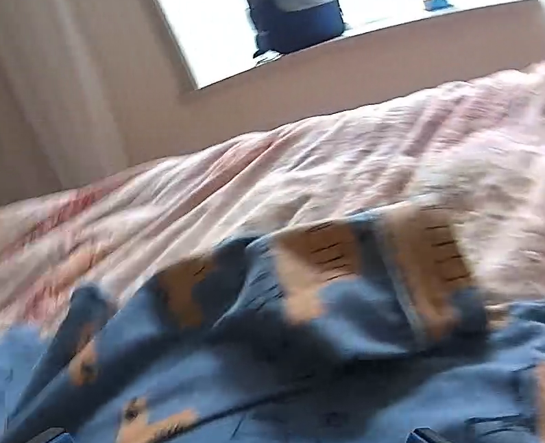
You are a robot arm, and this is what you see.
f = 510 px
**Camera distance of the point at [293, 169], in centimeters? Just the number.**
43.7

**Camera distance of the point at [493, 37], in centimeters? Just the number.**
139.2

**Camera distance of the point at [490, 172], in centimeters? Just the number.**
29.5

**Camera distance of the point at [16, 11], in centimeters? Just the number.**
164.4

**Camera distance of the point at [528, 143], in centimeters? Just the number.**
30.8

